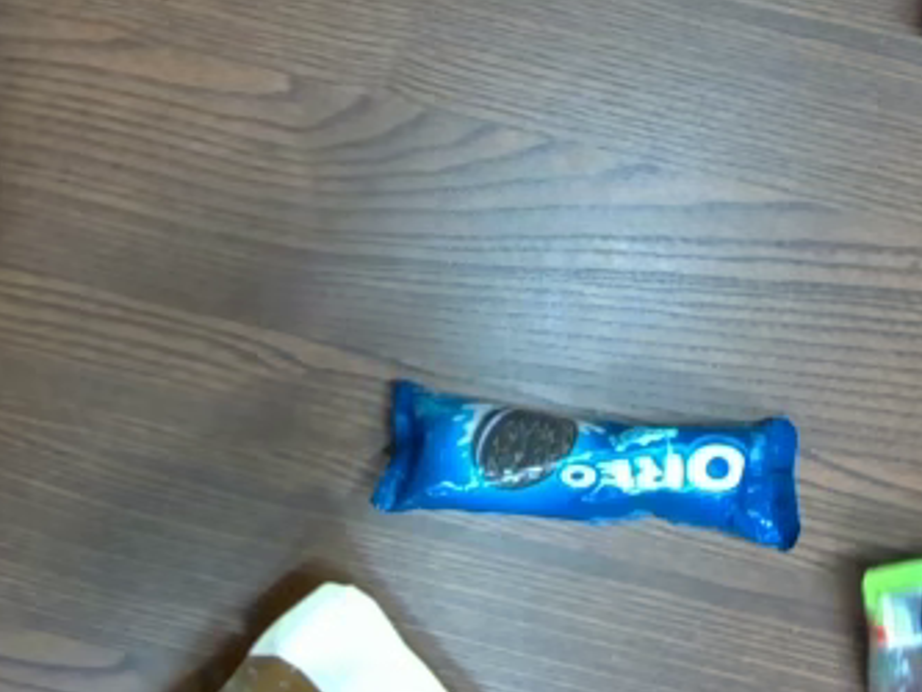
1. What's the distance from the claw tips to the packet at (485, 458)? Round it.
31 cm, roughly.
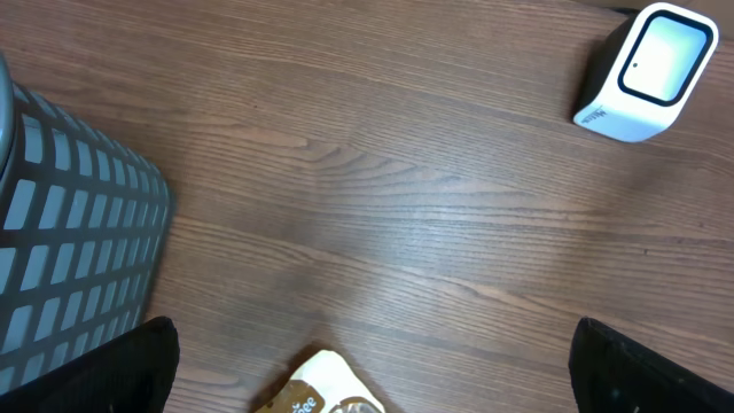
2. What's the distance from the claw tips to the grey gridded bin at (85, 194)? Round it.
24 cm, roughly.
